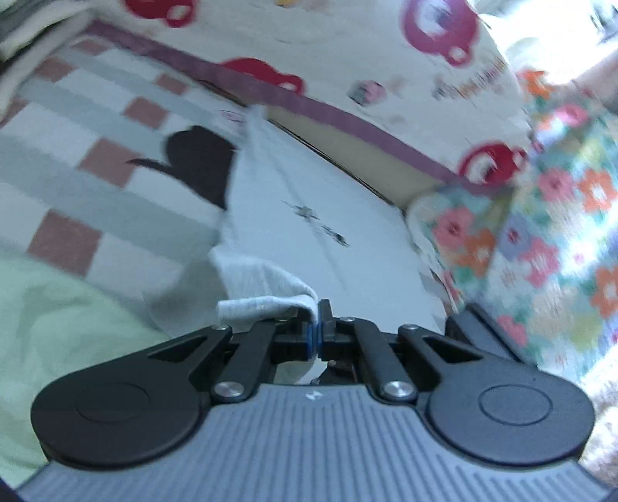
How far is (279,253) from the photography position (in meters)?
0.384

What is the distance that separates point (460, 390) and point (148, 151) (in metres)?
0.401

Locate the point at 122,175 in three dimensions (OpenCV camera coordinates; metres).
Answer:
(-0.221, -0.075, 0.278)

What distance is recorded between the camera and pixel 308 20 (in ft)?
1.518

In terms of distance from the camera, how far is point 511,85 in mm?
589

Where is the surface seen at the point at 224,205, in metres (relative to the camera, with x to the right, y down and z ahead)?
(-0.117, -0.046, 0.372)

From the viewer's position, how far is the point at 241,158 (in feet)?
1.490

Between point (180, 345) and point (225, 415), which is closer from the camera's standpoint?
point (225, 415)

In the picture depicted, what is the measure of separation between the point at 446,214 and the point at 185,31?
894mm

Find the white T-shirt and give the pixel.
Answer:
[267,301]

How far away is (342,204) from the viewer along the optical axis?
24.11 inches

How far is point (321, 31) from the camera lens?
1.589 ft

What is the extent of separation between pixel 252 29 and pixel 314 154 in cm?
33.3

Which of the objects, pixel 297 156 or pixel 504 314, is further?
pixel 504 314

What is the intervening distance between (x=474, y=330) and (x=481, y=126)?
710mm

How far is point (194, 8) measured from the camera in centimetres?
40.3

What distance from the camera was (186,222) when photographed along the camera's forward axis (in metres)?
0.313

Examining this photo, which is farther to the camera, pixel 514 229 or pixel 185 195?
pixel 514 229
